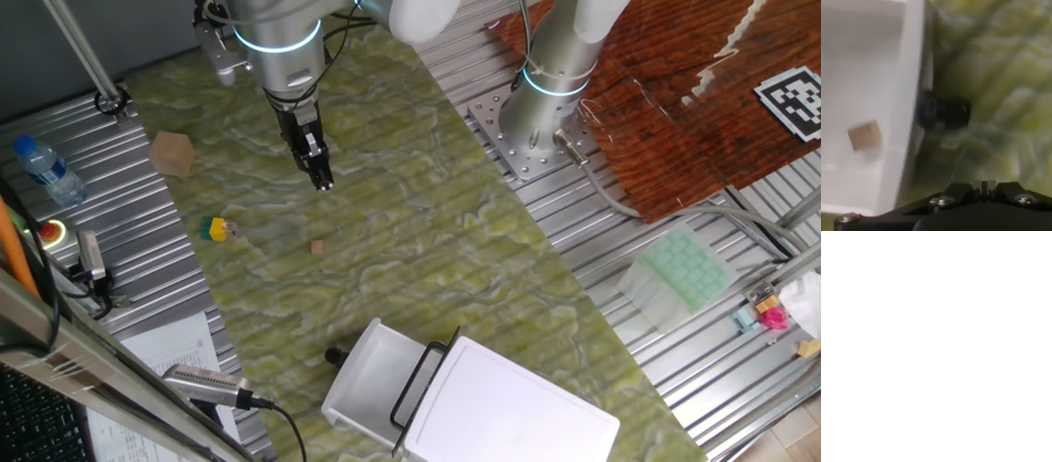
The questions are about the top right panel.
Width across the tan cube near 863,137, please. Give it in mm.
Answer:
I'd say 26 millimeters.
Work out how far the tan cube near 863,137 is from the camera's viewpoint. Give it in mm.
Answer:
Close to 371 millimeters.
